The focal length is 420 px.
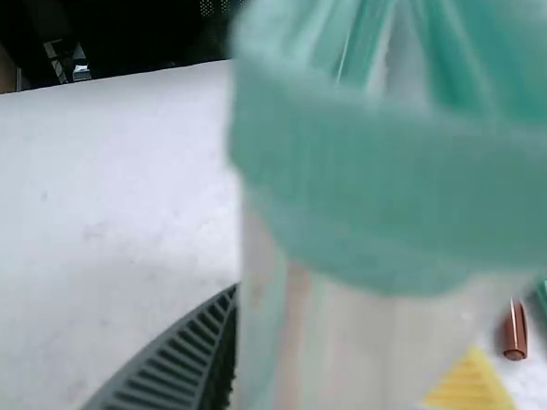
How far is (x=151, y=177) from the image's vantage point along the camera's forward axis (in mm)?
345

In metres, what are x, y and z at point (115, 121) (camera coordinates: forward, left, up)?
(0.398, 0.149, 0.079)

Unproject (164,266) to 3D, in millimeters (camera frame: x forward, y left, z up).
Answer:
(284, 75, -42)

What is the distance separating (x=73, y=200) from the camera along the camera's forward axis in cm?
32.8

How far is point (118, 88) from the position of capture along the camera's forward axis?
1.432ft

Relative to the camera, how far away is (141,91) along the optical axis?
0.432 m

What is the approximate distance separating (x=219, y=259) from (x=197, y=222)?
39 mm

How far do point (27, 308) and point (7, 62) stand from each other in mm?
1314

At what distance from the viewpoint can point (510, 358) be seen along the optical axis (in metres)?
0.236

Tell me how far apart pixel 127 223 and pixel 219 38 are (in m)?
0.358

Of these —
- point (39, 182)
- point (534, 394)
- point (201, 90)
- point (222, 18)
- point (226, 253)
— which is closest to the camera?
point (534, 394)

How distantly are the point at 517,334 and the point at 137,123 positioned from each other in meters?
0.346

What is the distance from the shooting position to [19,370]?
237mm

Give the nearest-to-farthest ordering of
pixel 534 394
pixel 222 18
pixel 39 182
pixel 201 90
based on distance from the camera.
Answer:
pixel 534 394 < pixel 39 182 < pixel 201 90 < pixel 222 18

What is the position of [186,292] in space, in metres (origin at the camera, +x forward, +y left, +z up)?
(0.270, 0.057, -0.057)

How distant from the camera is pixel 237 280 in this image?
0.275 metres

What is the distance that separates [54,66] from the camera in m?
1.479

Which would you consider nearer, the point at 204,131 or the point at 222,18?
the point at 204,131

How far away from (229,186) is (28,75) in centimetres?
140.9

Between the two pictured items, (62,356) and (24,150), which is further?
(24,150)

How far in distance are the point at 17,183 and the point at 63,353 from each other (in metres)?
0.167

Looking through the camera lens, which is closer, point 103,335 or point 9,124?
point 103,335

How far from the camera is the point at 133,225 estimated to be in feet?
1.016
